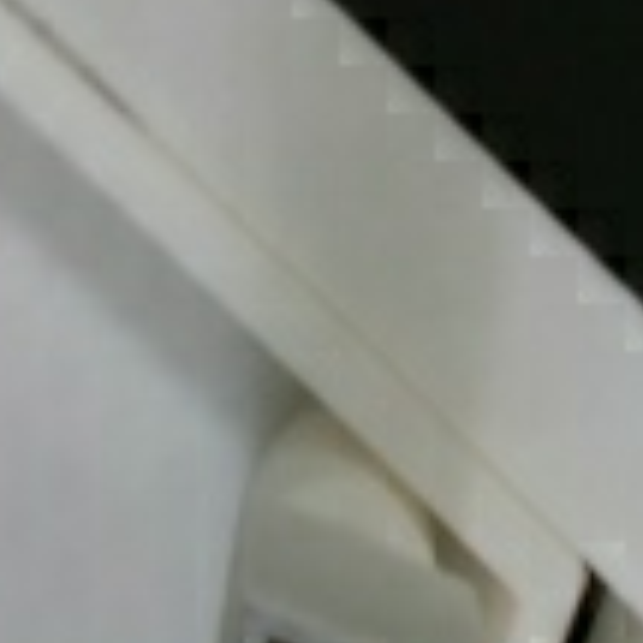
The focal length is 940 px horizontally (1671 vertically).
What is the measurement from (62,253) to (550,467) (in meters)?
0.078

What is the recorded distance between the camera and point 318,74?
12.1 cm

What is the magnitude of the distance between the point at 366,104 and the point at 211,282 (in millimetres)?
24

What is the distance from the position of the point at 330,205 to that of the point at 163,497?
0.155ft

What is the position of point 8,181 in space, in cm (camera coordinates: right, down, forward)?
(-5.0, -1.2, 14.8)

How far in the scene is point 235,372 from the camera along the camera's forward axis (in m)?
0.150

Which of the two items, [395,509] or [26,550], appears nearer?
[395,509]

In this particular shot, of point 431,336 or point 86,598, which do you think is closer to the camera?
point 431,336

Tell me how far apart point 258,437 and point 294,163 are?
0.036 m

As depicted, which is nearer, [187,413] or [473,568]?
[473,568]

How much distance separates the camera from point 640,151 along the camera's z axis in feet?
0.481

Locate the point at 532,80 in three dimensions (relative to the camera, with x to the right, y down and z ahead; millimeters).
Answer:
(33, -21, 146)

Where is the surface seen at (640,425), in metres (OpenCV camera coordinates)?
(0.042, 0.008, 0.124)

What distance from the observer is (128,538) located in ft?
0.504

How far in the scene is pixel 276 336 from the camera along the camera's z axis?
124 millimetres

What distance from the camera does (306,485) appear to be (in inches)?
5.25

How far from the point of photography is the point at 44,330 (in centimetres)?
15.1

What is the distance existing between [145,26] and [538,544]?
0.064 m

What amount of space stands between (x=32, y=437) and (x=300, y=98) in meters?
0.061

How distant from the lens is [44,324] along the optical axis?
15.1 cm

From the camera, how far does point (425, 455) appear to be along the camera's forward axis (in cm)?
12.5
